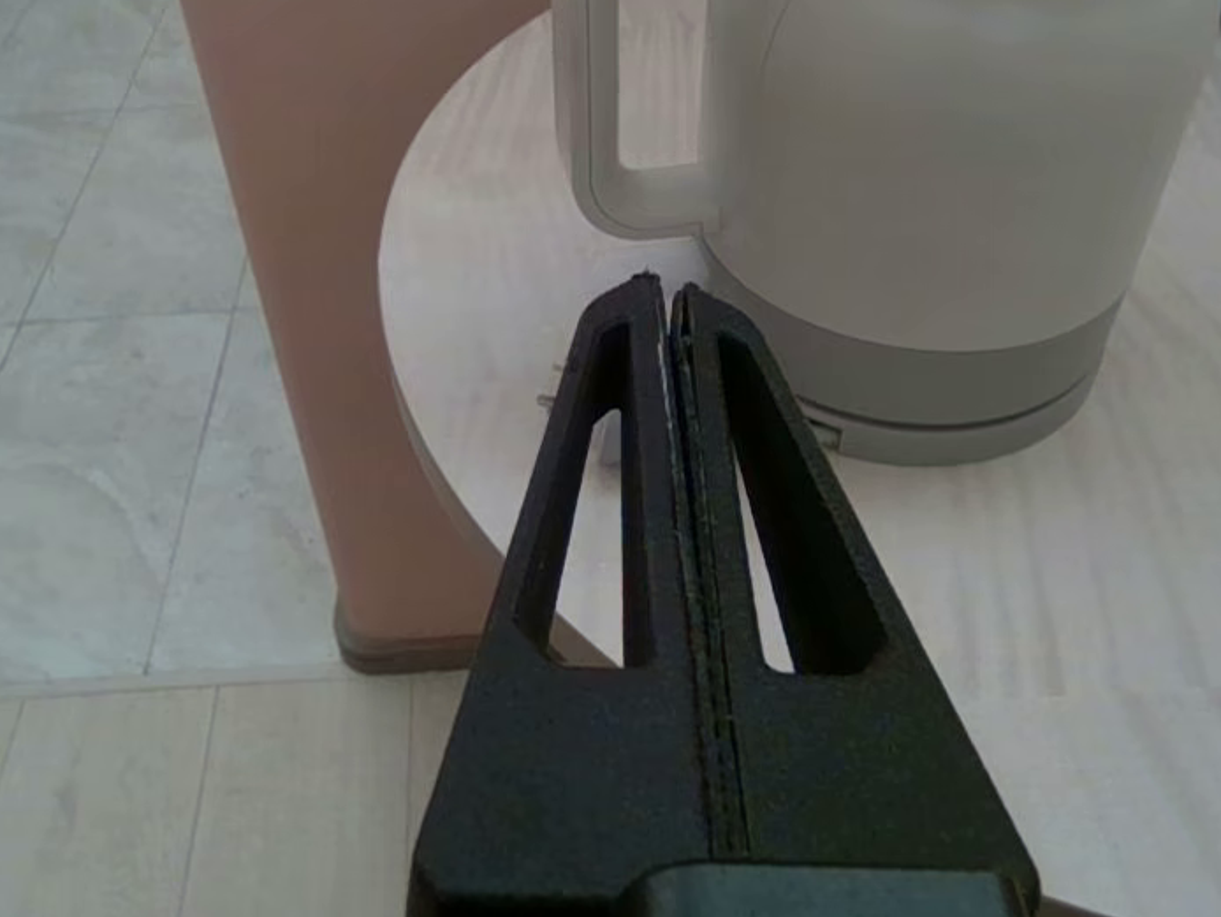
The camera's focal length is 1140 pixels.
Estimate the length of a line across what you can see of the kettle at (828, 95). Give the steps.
Actual size: about 16.7 cm
Edges: (556, 95), (1197, 95)
Apparent size = 1197 - 556 = 641 px
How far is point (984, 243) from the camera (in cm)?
30.0
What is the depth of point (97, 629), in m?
1.13
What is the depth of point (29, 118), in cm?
179.5
